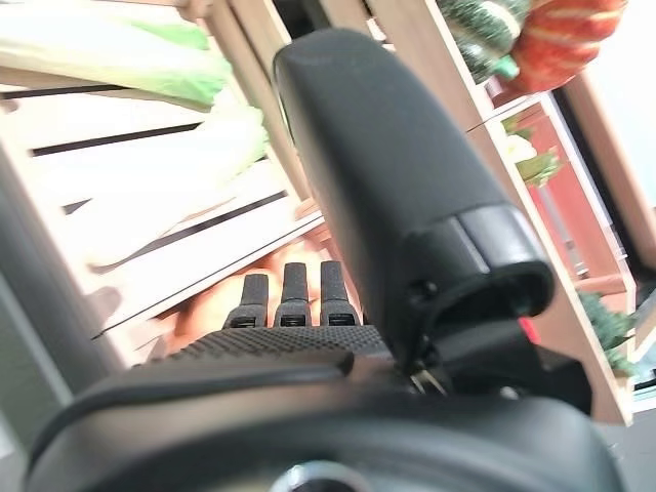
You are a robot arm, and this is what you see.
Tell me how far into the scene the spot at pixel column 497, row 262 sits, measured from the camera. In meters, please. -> 0.049 m
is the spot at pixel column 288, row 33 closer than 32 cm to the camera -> no
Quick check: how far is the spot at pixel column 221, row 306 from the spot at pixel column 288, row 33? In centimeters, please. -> 41.6 cm
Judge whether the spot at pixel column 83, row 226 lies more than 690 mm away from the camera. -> no
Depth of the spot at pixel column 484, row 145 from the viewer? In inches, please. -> 14.9 in
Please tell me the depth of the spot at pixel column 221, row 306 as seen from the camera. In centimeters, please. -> 31.7 cm
